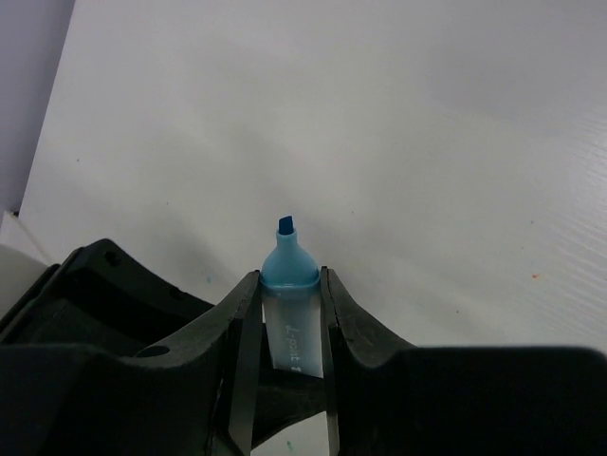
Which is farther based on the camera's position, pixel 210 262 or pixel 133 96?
pixel 133 96

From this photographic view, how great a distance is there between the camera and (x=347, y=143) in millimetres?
239

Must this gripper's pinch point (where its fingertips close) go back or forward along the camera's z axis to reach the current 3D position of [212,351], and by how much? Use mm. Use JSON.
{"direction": "back", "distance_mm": 76}

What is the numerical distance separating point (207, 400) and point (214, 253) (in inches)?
9.69

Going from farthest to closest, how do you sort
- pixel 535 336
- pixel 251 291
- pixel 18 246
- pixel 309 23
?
pixel 18 246, pixel 309 23, pixel 535 336, pixel 251 291

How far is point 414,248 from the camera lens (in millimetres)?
215

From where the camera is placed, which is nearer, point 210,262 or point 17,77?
point 210,262

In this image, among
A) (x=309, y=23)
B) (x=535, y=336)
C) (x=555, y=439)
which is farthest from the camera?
(x=309, y=23)

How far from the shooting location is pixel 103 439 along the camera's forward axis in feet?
0.12

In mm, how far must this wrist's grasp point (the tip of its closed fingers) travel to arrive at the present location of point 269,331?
24

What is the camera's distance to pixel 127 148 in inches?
14.52

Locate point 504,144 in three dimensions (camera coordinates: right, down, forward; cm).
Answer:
(10.2, -4.4, 19.1)

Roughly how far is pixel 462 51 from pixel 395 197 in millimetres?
87

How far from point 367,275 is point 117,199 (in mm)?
277

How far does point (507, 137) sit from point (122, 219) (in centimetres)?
33.9

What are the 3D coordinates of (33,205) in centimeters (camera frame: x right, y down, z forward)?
(-34.9, -3.2, 47.6)

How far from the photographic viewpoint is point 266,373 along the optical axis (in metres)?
0.15

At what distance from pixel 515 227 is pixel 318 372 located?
0.12 m

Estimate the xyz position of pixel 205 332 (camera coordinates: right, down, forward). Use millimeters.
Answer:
(-23, 24, 86)

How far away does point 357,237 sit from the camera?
0.23 meters

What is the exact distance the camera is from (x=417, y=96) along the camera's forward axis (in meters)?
0.22

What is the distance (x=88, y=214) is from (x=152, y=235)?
0.374 feet

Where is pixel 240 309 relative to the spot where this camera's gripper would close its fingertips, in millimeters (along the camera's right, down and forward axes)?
(-12, 2, -48)

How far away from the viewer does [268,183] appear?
0.27 meters

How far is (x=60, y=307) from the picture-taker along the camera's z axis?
13.0 cm

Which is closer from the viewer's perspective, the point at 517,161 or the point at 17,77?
the point at 517,161

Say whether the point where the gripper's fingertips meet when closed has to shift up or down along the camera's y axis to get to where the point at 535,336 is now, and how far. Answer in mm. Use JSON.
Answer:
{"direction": "down", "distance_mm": 33}
